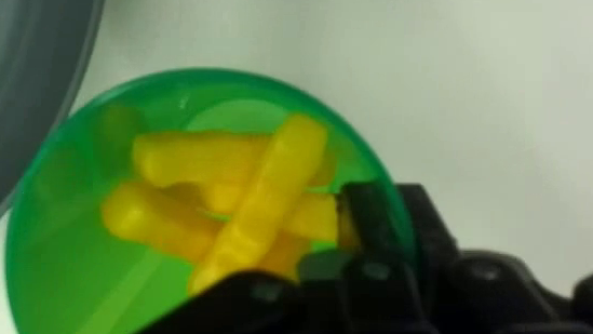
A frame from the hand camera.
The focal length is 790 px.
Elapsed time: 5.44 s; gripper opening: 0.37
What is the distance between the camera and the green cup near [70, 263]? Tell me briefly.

Roughly 17.7 cm from the viewpoint.

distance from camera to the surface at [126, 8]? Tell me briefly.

I'd say 23.7 cm.

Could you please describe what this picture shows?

The picture shows a round, translucent green container holding several yellow stick-shaped pieces, with a black gripper at its lower right edge and part of a gray object at the upper left.

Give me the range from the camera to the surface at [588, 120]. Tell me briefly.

The camera is 26.2 cm from the surface at [588, 120].

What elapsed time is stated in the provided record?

5.44 s

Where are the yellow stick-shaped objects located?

Inside the green container

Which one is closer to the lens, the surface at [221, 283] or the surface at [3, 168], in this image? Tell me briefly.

Going with the surface at [221, 283].

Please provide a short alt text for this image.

A robotic gripper reaches into a translucent green container of yellow sticks on a pale surface.

